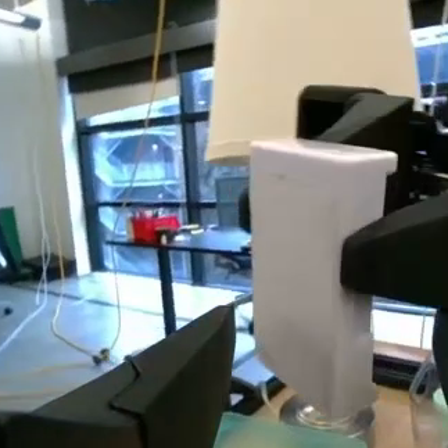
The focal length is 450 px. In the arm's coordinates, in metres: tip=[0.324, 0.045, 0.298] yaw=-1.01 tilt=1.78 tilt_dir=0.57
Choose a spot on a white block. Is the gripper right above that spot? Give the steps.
White block: pixel (315, 258)
Where the gripper would land: (332, 326)
Gap right in the image ≈ -0.005 m
Gap up in the image ≈ -0.008 m (measured in the arm's xy plane; from this camera angle, the point appears above the landing spot)
Image right, in the arm's axes = (cos(yaw), sin(yaw)) = (cos(-1.01), sin(-1.01)) = (0.532, -0.847)
Image up, in the arm's axes = (-sin(yaw), cos(yaw)) = (0.847, 0.532)
Move = gap right × image right + gap up × image up = -0.005 × (0.532, -0.847) + (-0.008) × (0.847, 0.532) = (-0.009, 0.000) m
Target = tip + move = (0.324, 0.045) + (-0.009, 0.000) = (0.315, 0.045) m
Distance to move = √((-0.009)² + 0.000²) = 0.009 m
Lined up (within 0.02 m)? 0.009 < 0.02, so yes
